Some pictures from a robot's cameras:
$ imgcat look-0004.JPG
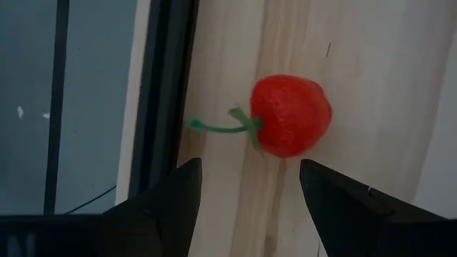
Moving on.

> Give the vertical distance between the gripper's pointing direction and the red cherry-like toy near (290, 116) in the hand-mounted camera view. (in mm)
27 millimetres up
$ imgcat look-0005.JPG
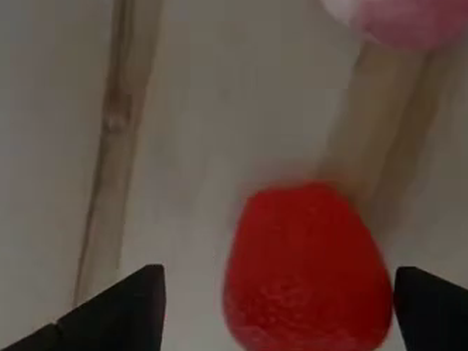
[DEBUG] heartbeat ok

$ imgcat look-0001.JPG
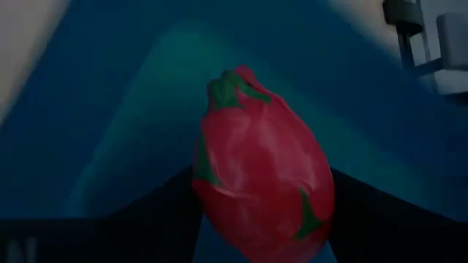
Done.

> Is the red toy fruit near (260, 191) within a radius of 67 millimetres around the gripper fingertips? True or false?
True
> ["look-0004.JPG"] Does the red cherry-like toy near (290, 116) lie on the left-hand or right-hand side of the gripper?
Right
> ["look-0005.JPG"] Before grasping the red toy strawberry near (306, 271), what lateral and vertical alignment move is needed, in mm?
5 millimetres right, 9 millimetres up
